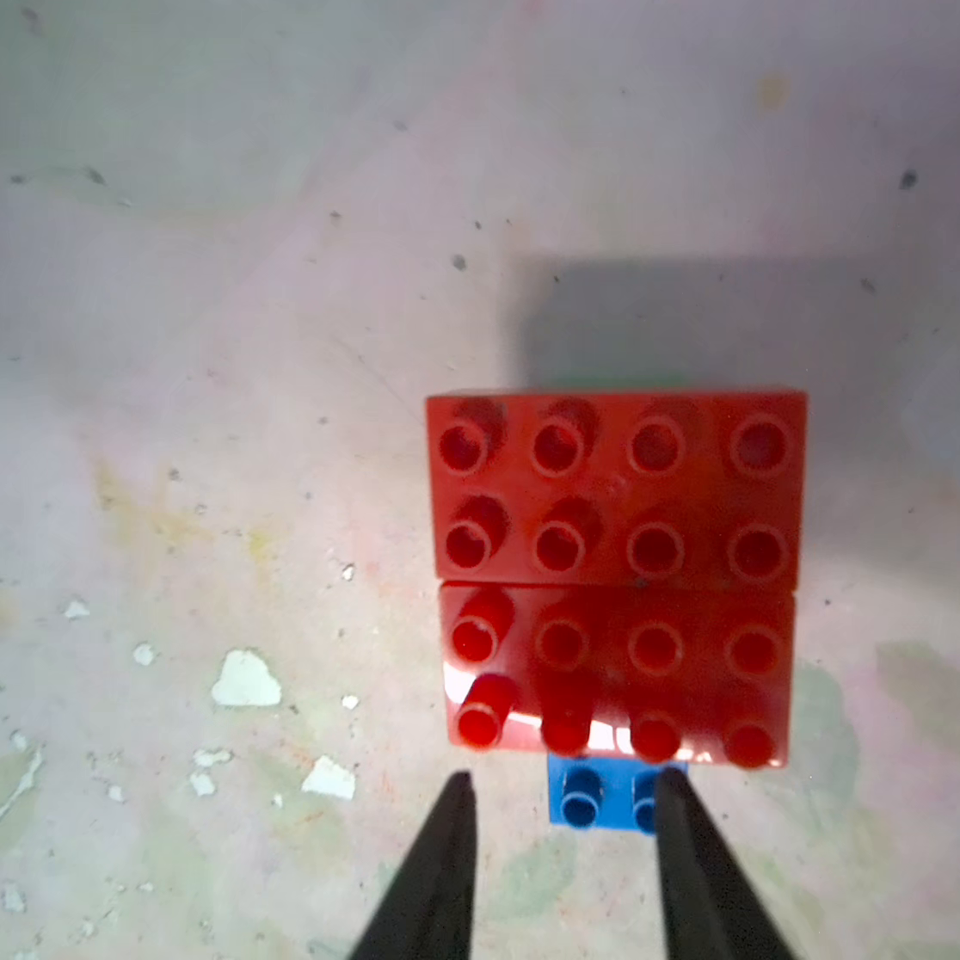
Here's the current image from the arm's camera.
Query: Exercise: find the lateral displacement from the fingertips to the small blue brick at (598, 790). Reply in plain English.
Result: 0.009 m right.
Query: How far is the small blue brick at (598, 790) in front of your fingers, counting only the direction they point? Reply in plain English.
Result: Still 0.016 m.
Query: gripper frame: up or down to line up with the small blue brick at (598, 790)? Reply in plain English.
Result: The gripper should go down.
